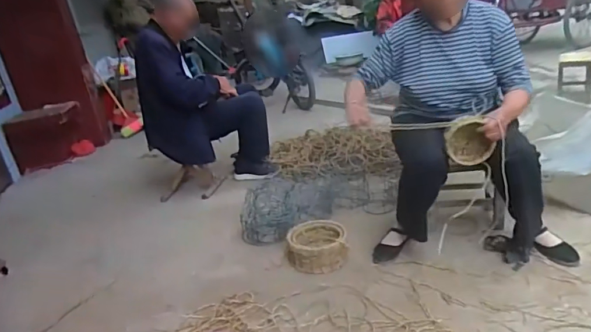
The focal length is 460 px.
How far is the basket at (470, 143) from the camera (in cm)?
144.9
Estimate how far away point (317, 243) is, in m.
1.718
